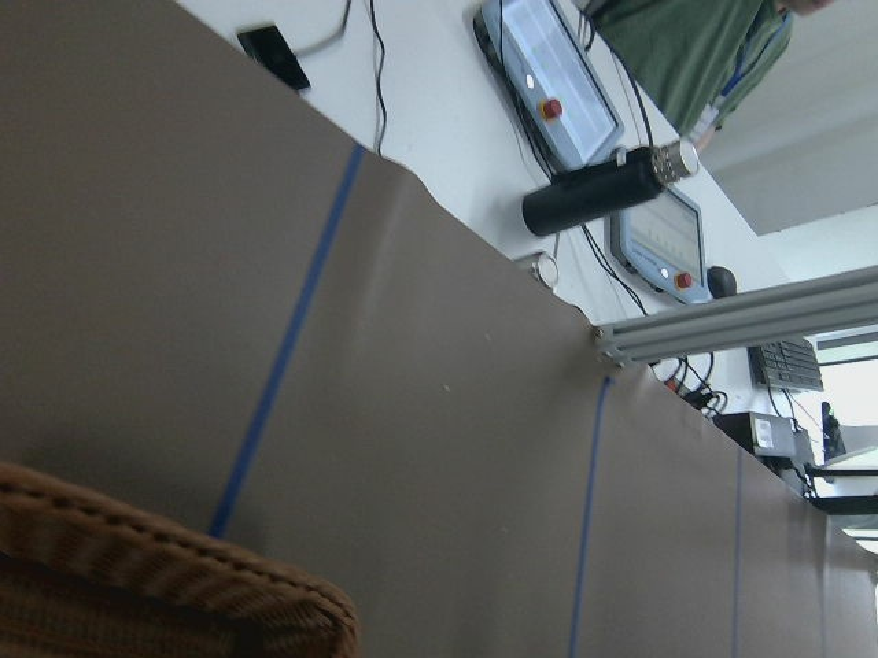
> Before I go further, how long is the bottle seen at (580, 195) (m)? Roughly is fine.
approx. 0.23 metres
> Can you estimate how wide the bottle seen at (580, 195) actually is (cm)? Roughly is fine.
approx. 6 centimetres
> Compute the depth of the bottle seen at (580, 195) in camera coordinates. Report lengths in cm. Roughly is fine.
approx. 83 centimetres
